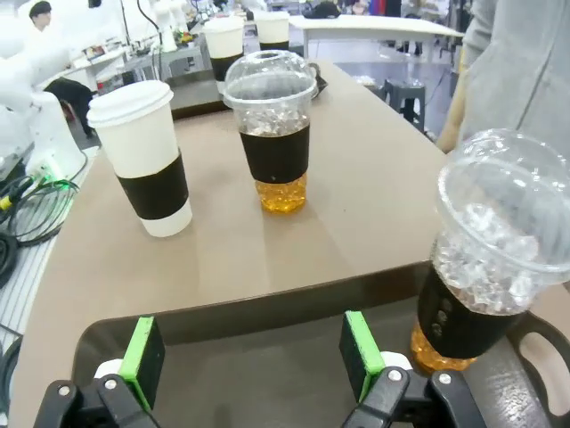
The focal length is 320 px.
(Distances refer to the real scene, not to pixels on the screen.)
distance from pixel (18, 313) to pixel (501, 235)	69.8cm
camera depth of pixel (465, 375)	20.9cm
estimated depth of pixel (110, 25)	186.8cm
